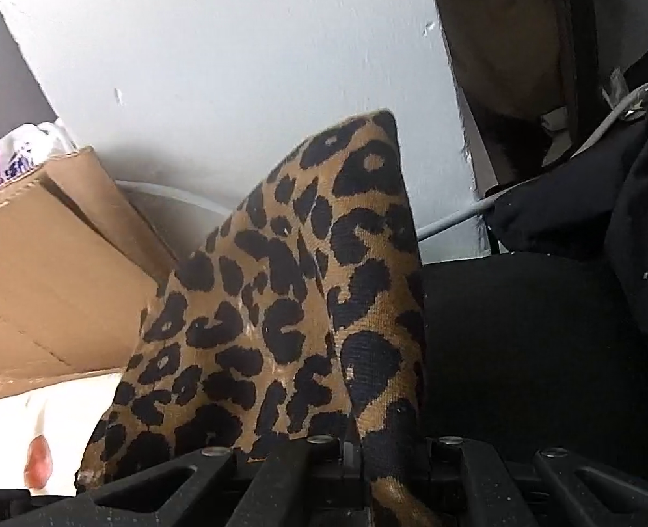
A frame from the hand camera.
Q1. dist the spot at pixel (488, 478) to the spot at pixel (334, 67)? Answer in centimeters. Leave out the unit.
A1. 21.8

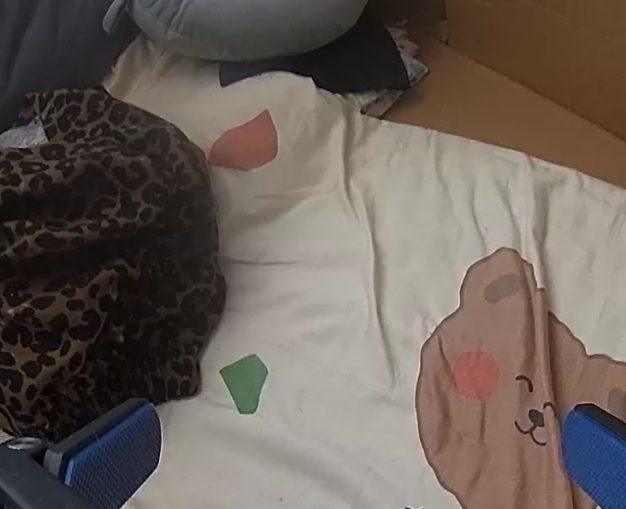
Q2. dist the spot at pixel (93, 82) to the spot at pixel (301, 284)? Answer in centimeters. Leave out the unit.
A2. 36.7

